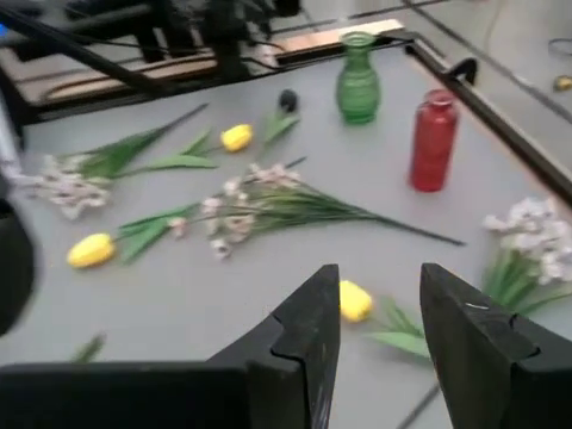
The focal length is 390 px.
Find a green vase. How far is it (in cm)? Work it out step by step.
Pixel: (358, 87)
Edge pixels: (358, 32), (358, 123)
Apparent size = 123 − 32 = 91 px
Real size ≈ 13.6 cm
Distance = focal length × real size / apparent size = 390 × 13.6 / 91 = 58.3 cm
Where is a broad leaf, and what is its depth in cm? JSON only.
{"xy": [411, 343], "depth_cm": 37.7}
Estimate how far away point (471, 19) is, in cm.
308.6
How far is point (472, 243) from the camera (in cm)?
47.6
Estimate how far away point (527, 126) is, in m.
2.07
